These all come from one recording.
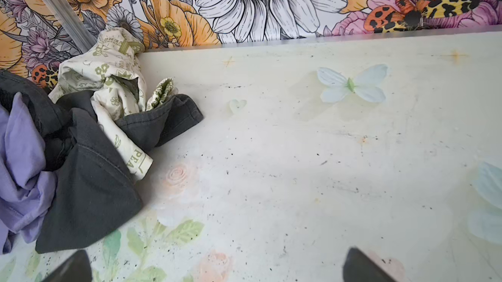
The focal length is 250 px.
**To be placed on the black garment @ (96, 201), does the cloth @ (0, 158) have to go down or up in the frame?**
down

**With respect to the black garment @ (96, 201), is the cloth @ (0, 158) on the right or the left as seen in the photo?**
left

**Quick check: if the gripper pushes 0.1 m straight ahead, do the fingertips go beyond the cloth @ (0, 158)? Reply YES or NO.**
NO

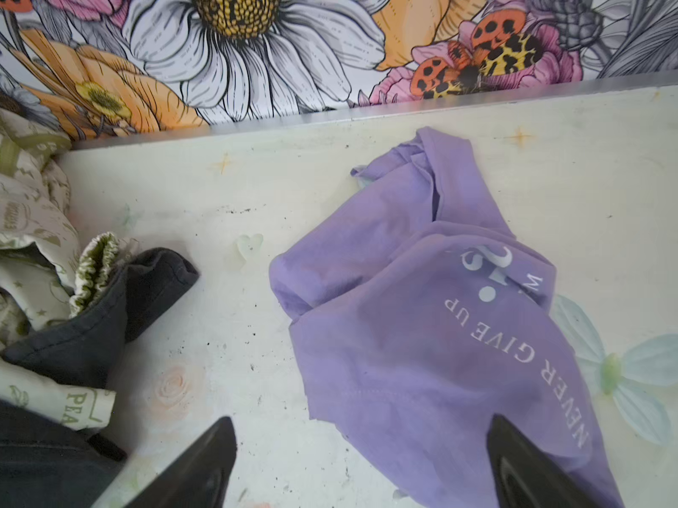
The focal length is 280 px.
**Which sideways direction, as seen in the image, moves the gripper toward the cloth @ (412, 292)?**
right

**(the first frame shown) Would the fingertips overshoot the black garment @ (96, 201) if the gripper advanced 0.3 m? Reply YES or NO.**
YES

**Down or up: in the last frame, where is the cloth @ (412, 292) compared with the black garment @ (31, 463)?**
up

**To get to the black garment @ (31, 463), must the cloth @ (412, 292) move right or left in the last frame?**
left

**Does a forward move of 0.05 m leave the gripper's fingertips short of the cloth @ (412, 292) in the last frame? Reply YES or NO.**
YES

